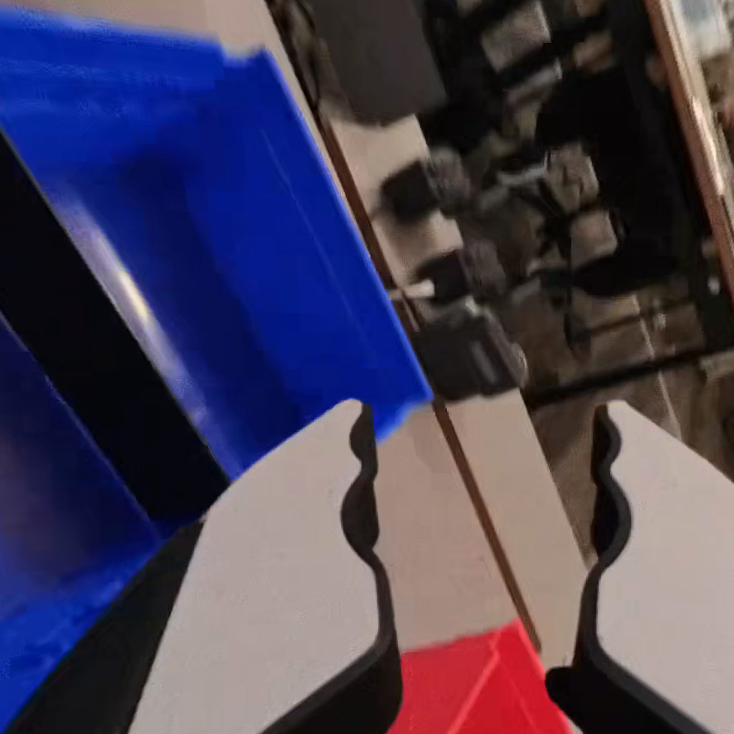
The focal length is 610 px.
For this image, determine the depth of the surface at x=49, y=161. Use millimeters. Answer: I'd say 363 mm.
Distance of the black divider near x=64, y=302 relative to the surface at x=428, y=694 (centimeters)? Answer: It comes to 28.9 cm.
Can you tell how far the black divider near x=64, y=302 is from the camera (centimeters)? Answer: I'd say 29.7 cm.
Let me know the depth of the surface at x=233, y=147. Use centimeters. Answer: Depth: 40.0 cm.
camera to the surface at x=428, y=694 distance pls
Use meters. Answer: Its depth is about 0.358 m.
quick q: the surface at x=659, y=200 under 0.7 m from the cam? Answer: No
